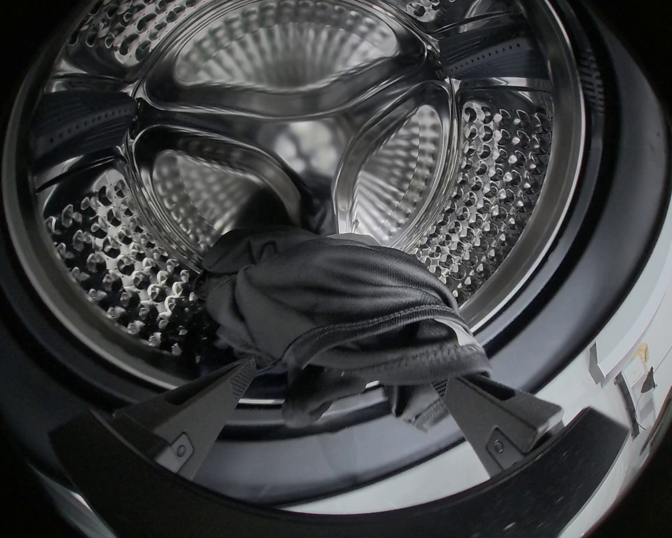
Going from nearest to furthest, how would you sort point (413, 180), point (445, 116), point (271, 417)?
point (271, 417) < point (445, 116) < point (413, 180)

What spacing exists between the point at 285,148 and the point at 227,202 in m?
0.106

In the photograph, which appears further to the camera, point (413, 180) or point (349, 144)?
point (413, 180)

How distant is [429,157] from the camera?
0.251 meters

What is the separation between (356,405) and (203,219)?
0.286m

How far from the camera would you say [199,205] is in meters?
0.206

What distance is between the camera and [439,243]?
10.66 inches

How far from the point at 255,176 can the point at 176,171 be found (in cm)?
11.0

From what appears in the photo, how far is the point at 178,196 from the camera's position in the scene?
186 millimetres

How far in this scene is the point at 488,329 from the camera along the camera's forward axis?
4.89 inches

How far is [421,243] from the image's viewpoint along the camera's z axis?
0.305 m

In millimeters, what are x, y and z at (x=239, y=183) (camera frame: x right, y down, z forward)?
(-121, -109, 205)

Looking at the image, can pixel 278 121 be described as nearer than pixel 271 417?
No

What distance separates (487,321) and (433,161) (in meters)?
0.260

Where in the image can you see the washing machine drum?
[280, 63]

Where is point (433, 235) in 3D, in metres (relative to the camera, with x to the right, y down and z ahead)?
(0.169, -0.056, 0.283)

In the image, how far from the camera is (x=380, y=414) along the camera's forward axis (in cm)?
11.7

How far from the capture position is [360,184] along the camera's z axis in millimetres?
237

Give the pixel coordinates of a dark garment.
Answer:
(336, 309)
